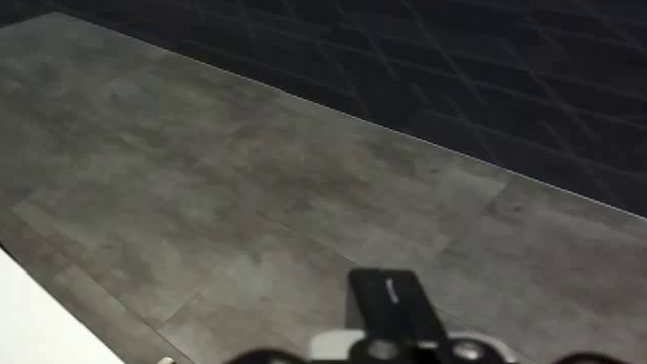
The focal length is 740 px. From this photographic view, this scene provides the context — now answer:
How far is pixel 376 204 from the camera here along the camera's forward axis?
6.664ft

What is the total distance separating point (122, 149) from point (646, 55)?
166.5 centimetres

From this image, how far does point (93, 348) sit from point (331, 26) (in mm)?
2307

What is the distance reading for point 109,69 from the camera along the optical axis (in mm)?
3052

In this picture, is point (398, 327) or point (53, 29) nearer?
point (398, 327)

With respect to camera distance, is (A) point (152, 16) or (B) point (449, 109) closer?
(B) point (449, 109)

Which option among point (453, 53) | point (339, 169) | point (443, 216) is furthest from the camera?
point (453, 53)

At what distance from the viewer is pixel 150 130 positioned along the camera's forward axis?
2.620 m

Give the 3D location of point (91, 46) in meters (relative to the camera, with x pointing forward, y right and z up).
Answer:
(3.269, -1.041, 0.606)

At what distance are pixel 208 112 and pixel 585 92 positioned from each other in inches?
47.59

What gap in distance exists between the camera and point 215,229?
2.116 m

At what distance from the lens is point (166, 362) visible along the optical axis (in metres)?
0.704

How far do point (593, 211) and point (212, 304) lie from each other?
0.957 metres

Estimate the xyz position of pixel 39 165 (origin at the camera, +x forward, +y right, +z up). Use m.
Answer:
(2.632, -1.042, 0.063)

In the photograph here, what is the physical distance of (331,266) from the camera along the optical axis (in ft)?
6.210

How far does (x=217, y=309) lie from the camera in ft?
6.158

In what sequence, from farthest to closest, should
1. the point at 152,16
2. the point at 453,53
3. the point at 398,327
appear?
the point at 152,16 > the point at 453,53 > the point at 398,327

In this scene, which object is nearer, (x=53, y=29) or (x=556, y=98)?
(x=556, y=98)

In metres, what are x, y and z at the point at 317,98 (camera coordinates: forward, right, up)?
(2.503, -0.025, 0.278)

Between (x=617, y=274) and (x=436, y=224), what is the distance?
1.434 ft

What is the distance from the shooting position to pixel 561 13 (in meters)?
2.495

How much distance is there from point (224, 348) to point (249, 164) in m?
0.713

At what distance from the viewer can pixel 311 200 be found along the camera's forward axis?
2112mm
